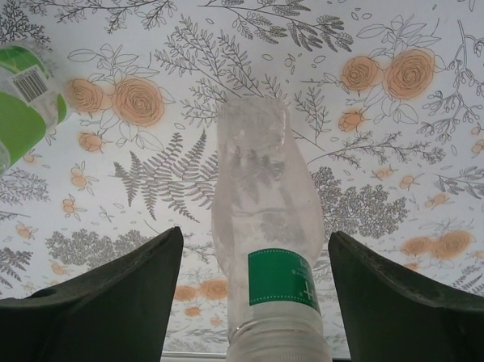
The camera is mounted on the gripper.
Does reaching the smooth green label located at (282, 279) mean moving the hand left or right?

right

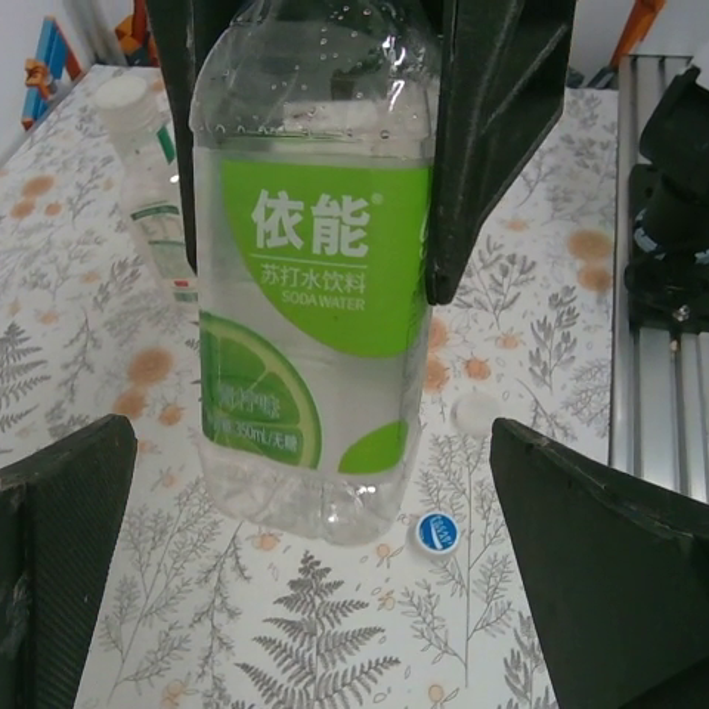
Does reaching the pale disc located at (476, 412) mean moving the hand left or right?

right

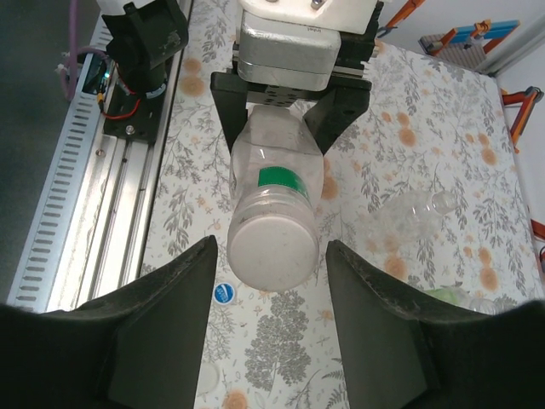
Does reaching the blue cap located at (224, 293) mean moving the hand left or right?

left

